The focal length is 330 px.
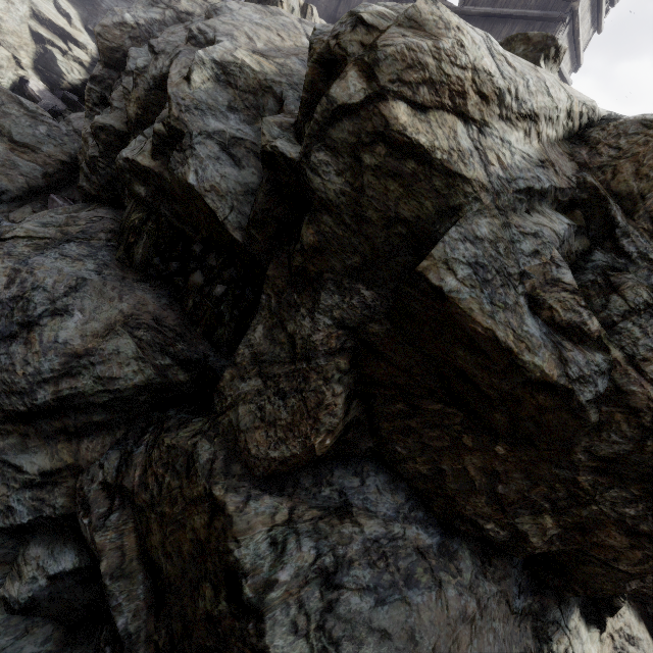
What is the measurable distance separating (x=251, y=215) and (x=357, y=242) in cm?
103

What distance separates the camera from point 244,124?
140 inches

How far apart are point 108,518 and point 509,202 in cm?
399

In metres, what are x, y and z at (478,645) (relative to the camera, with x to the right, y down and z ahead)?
(1.16, 2.44, 2.50)

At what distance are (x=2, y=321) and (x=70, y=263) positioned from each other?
0.93 metres

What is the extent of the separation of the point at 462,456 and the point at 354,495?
0.95 meters

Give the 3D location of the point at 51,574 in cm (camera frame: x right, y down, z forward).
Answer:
(-237, 214, 282)

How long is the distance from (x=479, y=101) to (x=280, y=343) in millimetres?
2253

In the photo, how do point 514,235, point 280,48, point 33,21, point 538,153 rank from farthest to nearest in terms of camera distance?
point 33,21 → point 280,48 → point 538,153 → point 514,235

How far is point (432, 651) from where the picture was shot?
219 centimetres

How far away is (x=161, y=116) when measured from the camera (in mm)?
3807

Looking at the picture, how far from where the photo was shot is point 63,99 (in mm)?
12461

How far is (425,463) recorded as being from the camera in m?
2.85

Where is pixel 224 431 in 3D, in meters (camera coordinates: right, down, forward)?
(-0.85, 0.88, 2.74)

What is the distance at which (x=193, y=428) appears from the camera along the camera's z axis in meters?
2.93

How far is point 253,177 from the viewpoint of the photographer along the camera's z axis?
3.28 m

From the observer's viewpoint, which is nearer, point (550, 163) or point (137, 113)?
point (550, 163)

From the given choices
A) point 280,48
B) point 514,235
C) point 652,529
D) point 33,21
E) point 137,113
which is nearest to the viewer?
point 514,235

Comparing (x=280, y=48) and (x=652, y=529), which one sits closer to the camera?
(x=652, y=529)

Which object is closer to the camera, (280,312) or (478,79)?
(478,79)

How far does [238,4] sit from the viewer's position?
4852 millimetres

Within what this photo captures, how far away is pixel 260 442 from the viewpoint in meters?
2.55

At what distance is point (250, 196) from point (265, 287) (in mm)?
978
